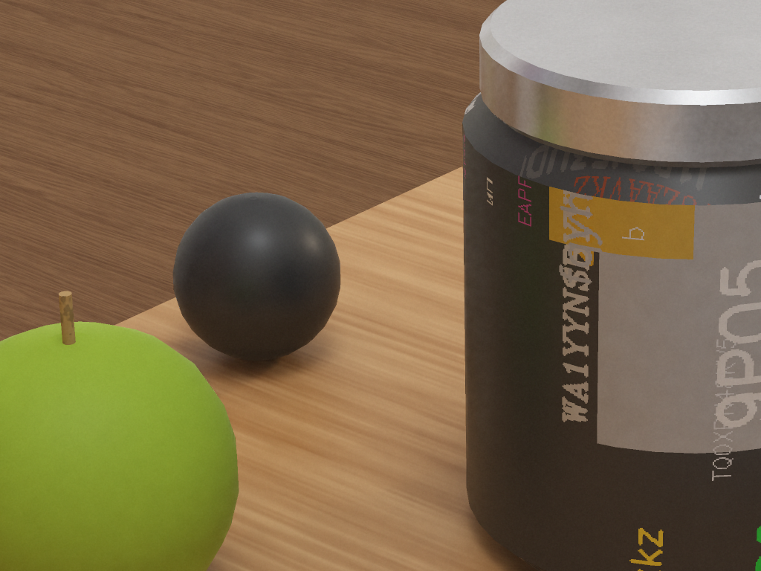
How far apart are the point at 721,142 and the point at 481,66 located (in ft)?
0.182

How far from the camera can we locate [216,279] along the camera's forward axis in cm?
58.9

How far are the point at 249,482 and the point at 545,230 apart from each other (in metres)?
0.111

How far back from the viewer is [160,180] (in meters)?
3.020

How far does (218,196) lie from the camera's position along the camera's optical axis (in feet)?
9.741

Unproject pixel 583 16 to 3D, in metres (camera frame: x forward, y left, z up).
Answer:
(0.500, -0.040, 0.052)

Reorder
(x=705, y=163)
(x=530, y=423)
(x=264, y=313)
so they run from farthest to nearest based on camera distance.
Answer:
(x=264, y=313) > (x=530, y=423) > (x=705, y=163)

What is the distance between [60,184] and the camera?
3015mm

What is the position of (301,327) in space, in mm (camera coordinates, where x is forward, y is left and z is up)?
(595, 18, -10)

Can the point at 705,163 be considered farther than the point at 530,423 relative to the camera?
No

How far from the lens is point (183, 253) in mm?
598

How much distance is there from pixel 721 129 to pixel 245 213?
0.532 feet

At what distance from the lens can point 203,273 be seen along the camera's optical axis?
0.591 metres

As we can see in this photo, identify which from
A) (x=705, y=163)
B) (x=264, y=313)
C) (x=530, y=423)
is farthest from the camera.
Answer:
(x=264, y=313)

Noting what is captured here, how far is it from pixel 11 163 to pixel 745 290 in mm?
2666

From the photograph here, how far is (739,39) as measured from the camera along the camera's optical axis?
48.6 cm

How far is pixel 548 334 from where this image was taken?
48.6 cm

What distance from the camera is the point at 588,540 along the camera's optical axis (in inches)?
19.60

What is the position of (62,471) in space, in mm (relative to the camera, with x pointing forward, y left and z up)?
(470, 58, -34)

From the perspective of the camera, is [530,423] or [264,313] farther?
[264,313]

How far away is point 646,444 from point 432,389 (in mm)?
117

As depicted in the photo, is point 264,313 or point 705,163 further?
point 264,313

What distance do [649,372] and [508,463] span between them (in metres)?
0.042
